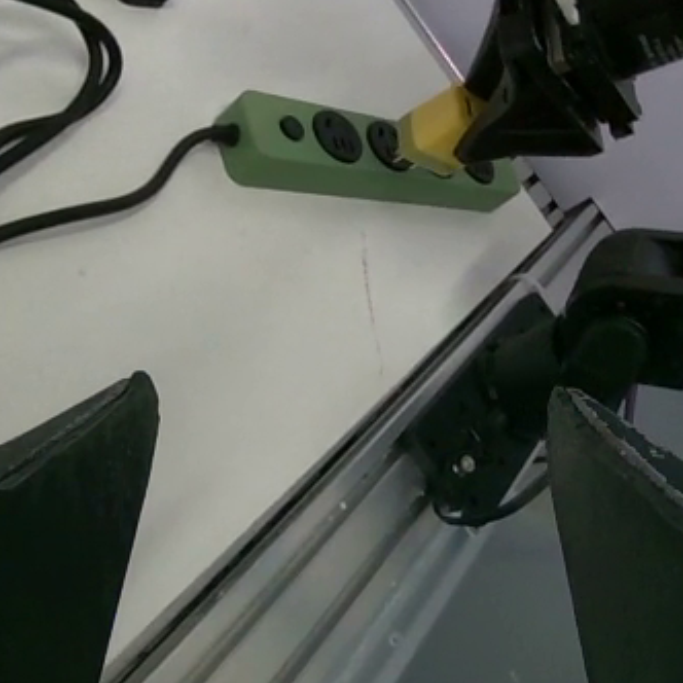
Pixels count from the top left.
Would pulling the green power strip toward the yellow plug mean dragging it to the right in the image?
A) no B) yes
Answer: B
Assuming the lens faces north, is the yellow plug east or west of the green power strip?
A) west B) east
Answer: B
